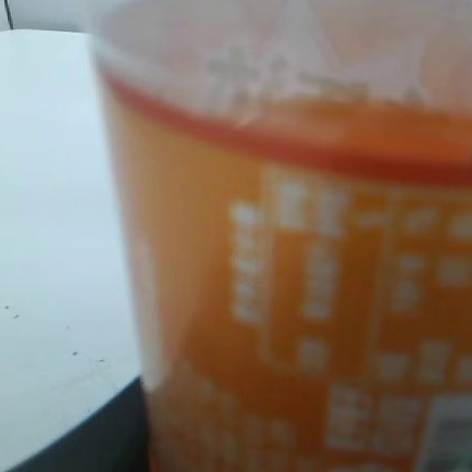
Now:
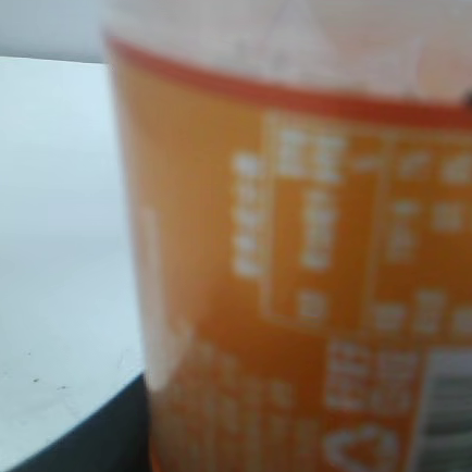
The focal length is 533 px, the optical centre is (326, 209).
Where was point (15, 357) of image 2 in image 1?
[48, 343]
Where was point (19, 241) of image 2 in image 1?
[46, 229]
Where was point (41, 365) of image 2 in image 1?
[73, 351]
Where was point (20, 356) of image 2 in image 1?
[52, 342]
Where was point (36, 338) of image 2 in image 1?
[67, 325]
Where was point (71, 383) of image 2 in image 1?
[101, 368]
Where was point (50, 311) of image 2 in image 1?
[79, 298]
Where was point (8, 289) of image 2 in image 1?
[38, 276]
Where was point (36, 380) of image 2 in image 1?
[68, 365]
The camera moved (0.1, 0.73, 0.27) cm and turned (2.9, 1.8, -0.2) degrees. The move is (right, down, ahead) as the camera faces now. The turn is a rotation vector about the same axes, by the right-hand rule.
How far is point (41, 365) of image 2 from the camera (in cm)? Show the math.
In image 1: (73, 351)
Lens distortion: small
Corrected for the turn = (73, 351) rotated by (-2.9, -1.8, 0.2) degrees = (48, 382)
Parallax in y = 382 − 365 = 17 px
Pixels from centre = 382 − 209 = 173 px
Depth = (focal length × move down − pixels from centre × move ahead) / parallax = (533 × 0.73 − 173 × 0.27) / 17 = (389.09 − 46.71) / 17 = 342.38 / 17 = 20.1 cm
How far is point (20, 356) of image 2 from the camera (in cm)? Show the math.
In image 1: (52, 342)
Lens distortion: small
Corrected for the turn = (52, 342) rotated by (-2.9, -1.8, 0.2) degrees = (26, 373)
Parallax in y = 373 − 356 = 17 px
Pixels from centre = 373 − 209 = 164 px
Depth = (focal length × move down − pixels from centre × move ahead) / parallax = (533 × 0.73 − 164 × 0.27) / 17 = (389.09 − 44.28) / 17 = 344.81 / 17 = 20.3 cm
